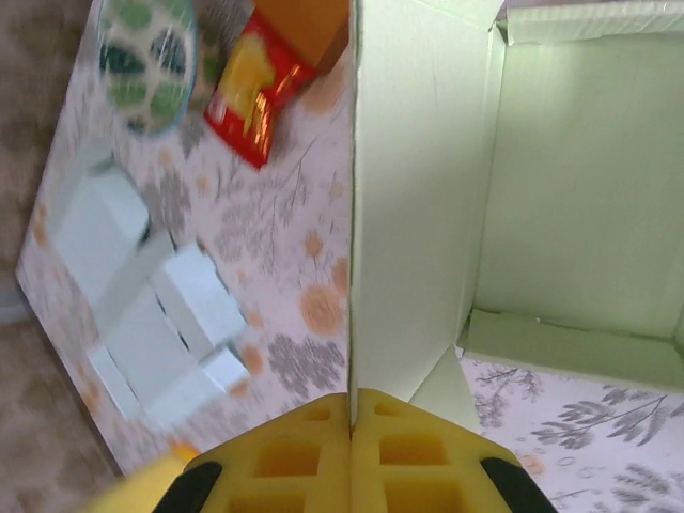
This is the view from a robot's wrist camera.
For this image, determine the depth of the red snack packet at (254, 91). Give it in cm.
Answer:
29.3 centimeters
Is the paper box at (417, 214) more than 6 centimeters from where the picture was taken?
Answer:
yes
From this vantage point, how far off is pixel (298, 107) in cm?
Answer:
30.7 centimeters
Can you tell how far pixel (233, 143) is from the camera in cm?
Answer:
32.5 centimeters
